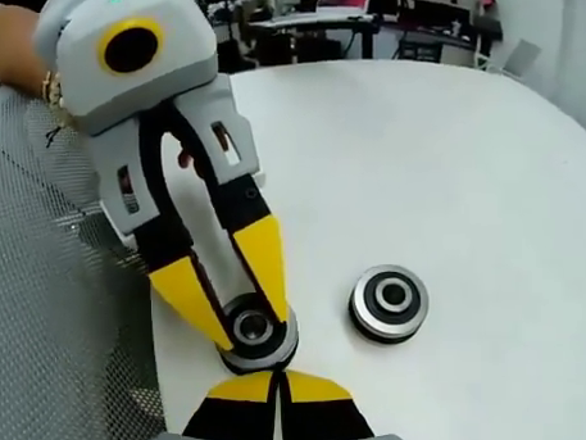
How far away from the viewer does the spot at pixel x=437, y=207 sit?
19.8 centimeters
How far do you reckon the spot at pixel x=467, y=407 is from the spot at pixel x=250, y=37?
420.5 centimeters
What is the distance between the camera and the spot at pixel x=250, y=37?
322.8 centimeters
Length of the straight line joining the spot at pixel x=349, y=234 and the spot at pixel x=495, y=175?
19.6 centimeters
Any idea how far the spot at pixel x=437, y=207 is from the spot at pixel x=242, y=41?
408.8 centimeters
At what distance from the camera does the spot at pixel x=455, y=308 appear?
13.8 centimeters
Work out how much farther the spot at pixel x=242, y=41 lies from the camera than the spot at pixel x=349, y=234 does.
308.2 centimeters
